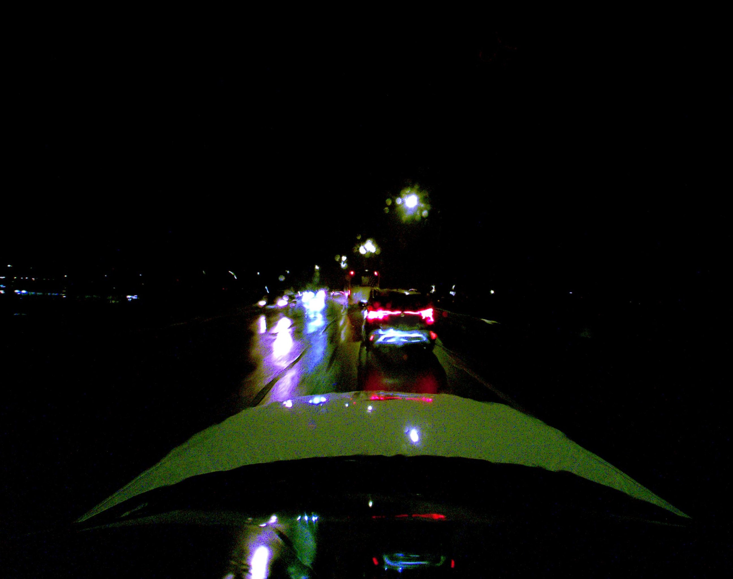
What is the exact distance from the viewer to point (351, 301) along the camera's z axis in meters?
21.1

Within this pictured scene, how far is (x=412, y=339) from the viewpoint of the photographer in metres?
5.77

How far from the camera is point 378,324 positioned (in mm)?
5843

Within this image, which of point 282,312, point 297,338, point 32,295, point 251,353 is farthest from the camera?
point 282,312

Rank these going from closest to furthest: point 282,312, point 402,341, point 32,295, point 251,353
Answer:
point 402,341
point 251,353
point 32,295
point 282,312

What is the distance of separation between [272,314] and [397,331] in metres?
14.3

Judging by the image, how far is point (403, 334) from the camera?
5780mm

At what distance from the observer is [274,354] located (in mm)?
6547

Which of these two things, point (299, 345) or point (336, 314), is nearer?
point (299, 345)

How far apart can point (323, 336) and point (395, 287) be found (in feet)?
12.7

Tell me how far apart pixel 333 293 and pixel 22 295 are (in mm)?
45654

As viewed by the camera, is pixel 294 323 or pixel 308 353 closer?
pixel 308 353

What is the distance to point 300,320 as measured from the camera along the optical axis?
13294mm

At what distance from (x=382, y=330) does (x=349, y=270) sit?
15.5 metres

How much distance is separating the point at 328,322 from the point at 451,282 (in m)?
14.9

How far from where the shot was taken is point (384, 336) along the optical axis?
576cm

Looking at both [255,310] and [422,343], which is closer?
[422,343]

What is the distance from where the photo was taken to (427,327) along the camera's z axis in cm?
590

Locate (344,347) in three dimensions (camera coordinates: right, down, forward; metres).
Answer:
(-0.74, 1.60, 7.38)

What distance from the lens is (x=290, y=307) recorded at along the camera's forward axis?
19.0 m

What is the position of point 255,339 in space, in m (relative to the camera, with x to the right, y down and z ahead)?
(-3.55, 1.56, 8.39)

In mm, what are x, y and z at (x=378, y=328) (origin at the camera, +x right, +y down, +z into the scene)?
(148, 851, 5889)

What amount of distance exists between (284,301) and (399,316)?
14.2m
